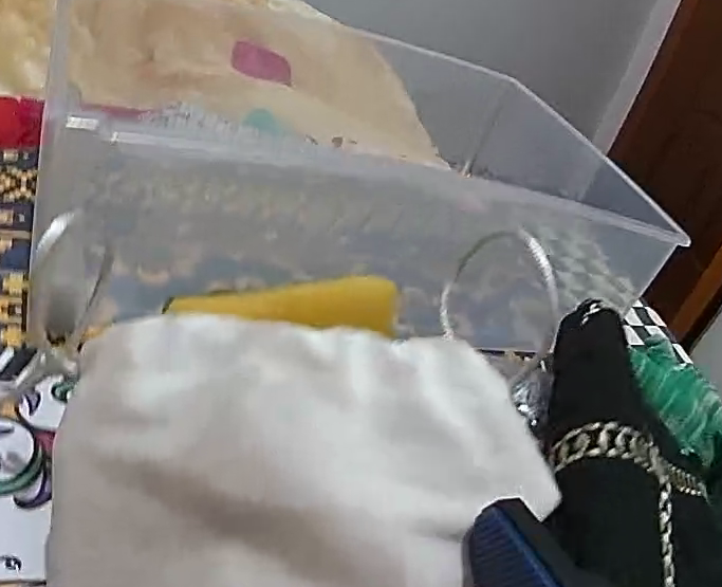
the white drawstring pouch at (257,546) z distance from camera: 105 mm
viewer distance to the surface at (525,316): 260 mm
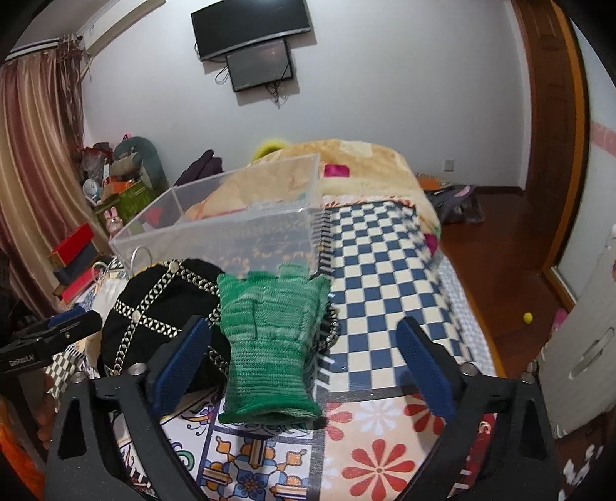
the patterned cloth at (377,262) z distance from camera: 219 mm
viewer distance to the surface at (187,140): 1479 mm
